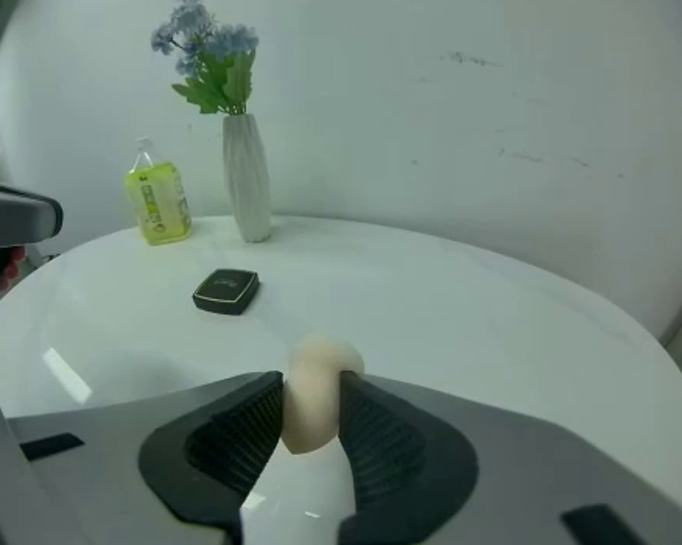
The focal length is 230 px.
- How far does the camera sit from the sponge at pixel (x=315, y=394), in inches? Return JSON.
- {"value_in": 4.4}
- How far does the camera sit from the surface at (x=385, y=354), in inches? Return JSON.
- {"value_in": 8.9}
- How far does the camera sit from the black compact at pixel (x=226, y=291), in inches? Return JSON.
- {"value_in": 10.2}
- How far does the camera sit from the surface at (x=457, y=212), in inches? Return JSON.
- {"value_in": 17.3}
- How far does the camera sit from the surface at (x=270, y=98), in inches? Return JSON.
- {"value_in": 15.2}
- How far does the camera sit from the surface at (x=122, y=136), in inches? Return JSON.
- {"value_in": 18.7}
